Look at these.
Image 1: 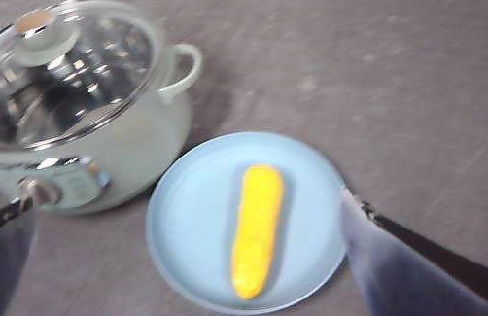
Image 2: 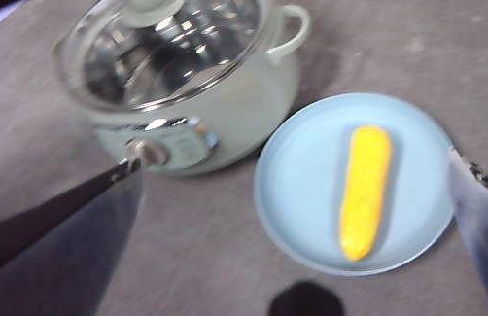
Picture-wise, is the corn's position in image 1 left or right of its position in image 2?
left

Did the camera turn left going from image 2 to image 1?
no

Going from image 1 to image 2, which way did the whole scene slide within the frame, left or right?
right

